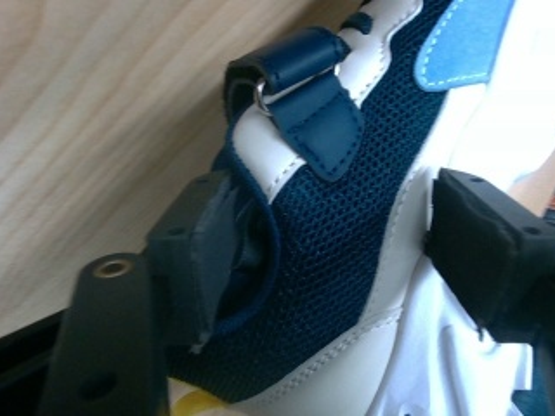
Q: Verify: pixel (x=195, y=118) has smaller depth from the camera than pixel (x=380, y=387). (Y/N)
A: N
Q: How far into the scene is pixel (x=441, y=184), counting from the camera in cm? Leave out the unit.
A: 9.2
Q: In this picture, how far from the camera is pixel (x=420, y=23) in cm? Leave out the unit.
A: 10.7
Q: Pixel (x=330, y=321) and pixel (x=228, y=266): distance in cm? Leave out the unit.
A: 3.4
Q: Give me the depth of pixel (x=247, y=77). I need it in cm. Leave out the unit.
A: 8.8
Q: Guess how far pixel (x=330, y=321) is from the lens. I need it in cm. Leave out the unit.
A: 10.2
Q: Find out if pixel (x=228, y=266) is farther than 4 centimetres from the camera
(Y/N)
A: Y
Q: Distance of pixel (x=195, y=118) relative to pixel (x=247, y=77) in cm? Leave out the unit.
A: 7.5
